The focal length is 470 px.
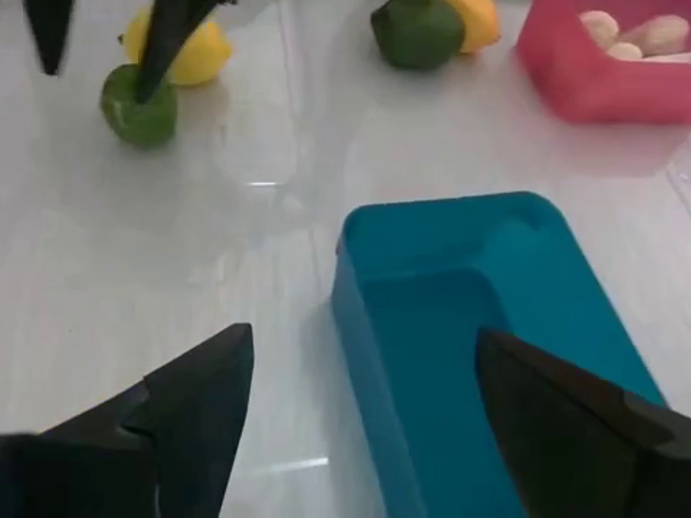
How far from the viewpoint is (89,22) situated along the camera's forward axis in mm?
355

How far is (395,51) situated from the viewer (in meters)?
0.380

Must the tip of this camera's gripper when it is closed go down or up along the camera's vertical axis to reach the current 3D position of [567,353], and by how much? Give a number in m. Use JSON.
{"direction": "down", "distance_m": 0.032}

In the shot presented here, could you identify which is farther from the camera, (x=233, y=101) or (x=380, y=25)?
(x=380, y=25)

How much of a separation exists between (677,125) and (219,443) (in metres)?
0.518

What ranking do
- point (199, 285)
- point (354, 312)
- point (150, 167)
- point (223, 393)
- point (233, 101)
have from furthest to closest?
point (233, 101), point (150, 167), point (199, 285), point (354, 312), point (223, 393)

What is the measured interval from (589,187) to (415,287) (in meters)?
0.189

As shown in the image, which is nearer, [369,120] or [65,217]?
[65,217]

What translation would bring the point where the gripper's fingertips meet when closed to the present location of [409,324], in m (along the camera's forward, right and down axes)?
(0.169, 0.032, 0.020)

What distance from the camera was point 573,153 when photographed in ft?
1.298

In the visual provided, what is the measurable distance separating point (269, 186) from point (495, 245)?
5.89 inches

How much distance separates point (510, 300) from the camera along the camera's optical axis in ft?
0.960

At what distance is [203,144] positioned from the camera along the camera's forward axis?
12.47 inches

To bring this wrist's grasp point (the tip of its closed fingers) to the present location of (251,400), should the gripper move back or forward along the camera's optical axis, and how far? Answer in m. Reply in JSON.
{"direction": "forward", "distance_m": 0.129}

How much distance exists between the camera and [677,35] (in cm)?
43.8

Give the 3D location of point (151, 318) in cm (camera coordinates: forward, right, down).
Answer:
(24.9, -10.6, 3.3)

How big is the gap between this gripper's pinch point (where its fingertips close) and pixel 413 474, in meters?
0.093

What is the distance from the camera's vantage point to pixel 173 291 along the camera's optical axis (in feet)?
0.851

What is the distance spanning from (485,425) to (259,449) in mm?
123

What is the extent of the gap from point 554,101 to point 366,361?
0.314 meters

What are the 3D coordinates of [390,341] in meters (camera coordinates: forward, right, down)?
(0.269, 0.026, 0.048)

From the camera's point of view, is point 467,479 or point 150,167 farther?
point 150,167

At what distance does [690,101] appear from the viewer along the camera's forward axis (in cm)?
41.1

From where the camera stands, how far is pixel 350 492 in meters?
0.228

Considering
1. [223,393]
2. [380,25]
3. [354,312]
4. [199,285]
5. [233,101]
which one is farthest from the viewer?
[380,25]

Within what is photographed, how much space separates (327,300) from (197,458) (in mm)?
209

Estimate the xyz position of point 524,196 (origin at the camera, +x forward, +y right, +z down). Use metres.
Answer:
(0.261, 0.098, -0.034)
